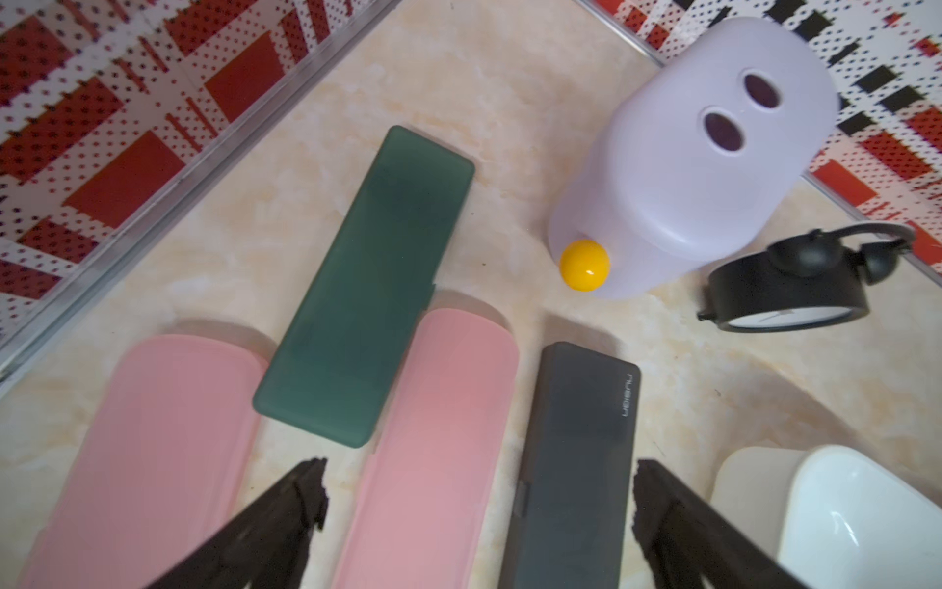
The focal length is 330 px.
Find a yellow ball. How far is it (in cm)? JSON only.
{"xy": [584, 262], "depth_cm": 20.0}
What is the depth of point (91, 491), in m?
0.17
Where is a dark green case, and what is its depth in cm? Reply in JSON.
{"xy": [325, 385], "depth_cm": 19.4}
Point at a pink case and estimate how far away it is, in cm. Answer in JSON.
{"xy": [410, 547], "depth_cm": 20.5}
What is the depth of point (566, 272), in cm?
20.7
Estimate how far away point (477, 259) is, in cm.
25.7
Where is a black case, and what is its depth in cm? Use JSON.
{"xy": [570, 501], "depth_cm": 21.0}
